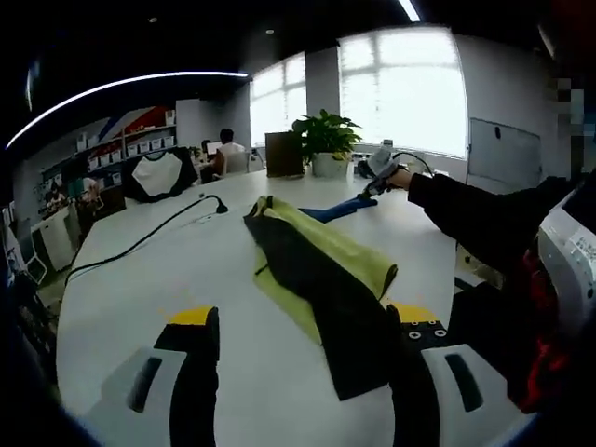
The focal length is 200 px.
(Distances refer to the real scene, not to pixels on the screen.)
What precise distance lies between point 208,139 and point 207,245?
5245 millimetres

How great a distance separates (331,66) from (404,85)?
1.159m

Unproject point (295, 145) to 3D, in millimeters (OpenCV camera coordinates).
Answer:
(-50, -419, 1036)

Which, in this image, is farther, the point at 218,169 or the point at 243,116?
the point at 243,116

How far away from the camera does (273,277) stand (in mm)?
276

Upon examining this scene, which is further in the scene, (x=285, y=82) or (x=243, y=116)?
(x=243, y=116)

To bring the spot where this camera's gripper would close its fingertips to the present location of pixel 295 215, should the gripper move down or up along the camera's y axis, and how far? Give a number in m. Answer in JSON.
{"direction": "up", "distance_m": 0.062}

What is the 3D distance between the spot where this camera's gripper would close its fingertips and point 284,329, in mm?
100

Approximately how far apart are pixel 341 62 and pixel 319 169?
7.822ft

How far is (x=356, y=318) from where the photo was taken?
0.190 metres

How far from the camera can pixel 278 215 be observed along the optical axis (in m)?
0.461

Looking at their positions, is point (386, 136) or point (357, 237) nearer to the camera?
point (357, 237)

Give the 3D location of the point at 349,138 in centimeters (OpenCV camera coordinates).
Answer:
(24.0, -44.0, 95.9)

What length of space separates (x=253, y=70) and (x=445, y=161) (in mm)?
4078

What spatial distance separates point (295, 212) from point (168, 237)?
330 mm

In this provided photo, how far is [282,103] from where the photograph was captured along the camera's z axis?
3.196 metres

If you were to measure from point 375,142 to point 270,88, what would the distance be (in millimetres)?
2491

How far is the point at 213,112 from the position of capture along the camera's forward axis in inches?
173.32

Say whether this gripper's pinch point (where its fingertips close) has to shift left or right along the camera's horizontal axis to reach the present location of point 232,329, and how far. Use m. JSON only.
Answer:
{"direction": "left", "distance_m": 0.080}

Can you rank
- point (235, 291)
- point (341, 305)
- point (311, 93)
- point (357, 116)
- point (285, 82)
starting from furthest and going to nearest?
point (285, 82), point (311, 93), point (357, 116), point (235, 291), point (341, 305)

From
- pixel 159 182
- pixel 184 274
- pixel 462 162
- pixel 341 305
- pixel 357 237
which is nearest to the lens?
pixel 341 305

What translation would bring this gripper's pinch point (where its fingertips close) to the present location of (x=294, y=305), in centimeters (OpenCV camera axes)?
(-1.0, 5.4, 10.1)

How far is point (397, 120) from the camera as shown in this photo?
2.028 metres

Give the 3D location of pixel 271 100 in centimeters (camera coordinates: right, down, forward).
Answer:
(-66.2, -241.1, 333.7)

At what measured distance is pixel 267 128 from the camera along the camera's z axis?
3.632 metres

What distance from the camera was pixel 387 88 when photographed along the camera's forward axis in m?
1.916

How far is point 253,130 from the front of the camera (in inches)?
155.03
